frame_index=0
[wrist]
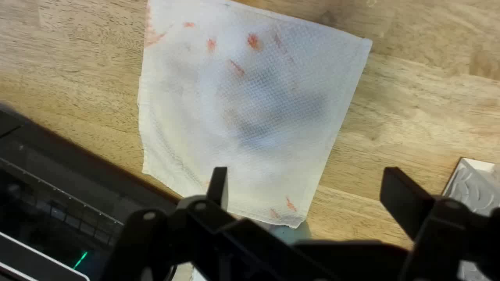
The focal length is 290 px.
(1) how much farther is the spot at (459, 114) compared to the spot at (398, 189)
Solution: About 198 mm.
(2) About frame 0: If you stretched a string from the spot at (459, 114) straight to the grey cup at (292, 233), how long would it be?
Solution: The distance is about 268 mm.
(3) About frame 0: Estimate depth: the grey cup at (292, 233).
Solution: Estimated at 433 mm.
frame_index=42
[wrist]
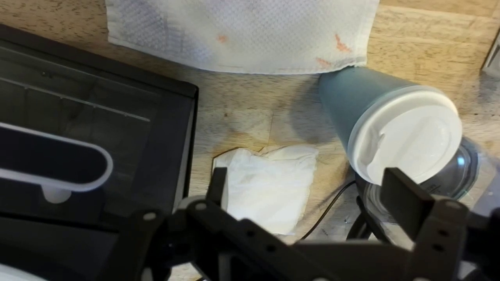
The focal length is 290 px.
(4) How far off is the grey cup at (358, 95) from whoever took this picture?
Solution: 250 mm.
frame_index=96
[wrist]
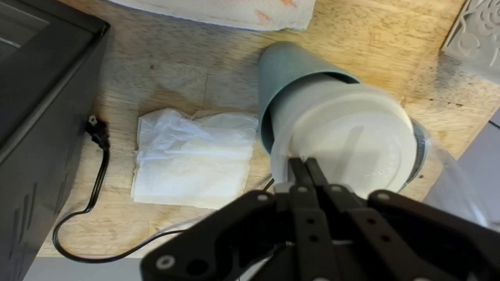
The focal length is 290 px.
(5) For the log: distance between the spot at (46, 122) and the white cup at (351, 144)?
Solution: I'd say 184 mm.
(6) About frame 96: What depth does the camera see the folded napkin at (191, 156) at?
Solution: I'd estimate 370 mm.
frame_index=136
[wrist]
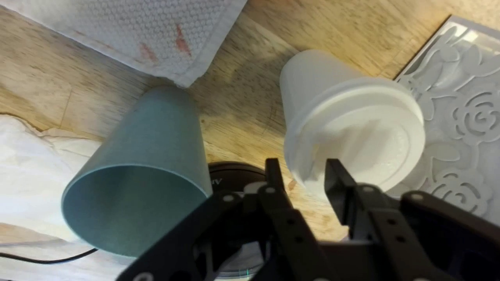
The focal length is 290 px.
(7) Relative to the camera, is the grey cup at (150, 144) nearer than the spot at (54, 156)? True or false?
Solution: True.
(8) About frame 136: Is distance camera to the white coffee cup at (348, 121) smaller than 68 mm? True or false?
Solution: False.
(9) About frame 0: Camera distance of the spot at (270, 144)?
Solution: 398 mm or so.
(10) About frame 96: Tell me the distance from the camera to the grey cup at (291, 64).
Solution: I'd estimate 219 mm.
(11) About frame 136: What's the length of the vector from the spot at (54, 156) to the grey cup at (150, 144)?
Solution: Around 185 mm.
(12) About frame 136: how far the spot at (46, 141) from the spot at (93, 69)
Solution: Just about 93 mm.
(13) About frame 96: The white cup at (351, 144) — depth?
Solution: Close to 165 mm.
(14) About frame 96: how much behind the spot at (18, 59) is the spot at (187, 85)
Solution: The spot at (187, 85) is 140 mm farther back.
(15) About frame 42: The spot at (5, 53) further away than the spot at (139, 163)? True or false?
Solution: True.
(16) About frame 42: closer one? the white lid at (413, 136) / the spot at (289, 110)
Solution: The white lid at (413, 136) is in front.
